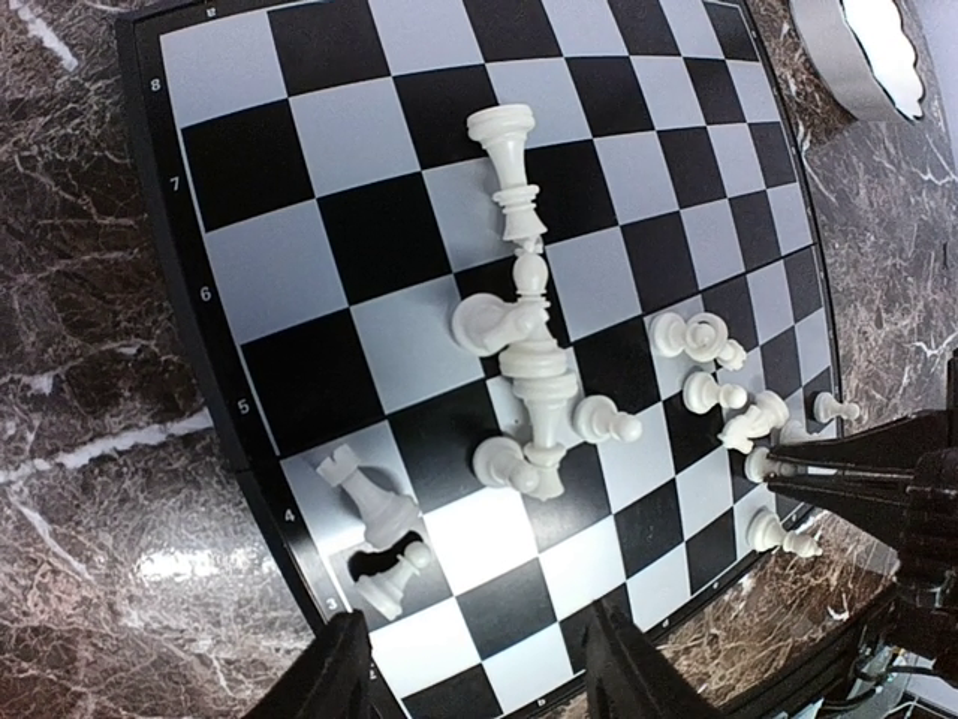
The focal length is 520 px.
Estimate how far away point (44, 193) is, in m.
0.115
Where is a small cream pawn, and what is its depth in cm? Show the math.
Location: (596, 418)
Edges: (574, 419), (638, 419)
Span in the image = 638 − 574 = 64 px
Actual span ≈ 2.1 cm
Distance from the camera = focal length × actual span ÷ span in the image = 520 × 2.1 ÷ 64 = 17.1 cm
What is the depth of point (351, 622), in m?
0.081
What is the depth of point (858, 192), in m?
0.261
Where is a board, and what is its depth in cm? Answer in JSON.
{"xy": [318, 180], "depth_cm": 13.1}
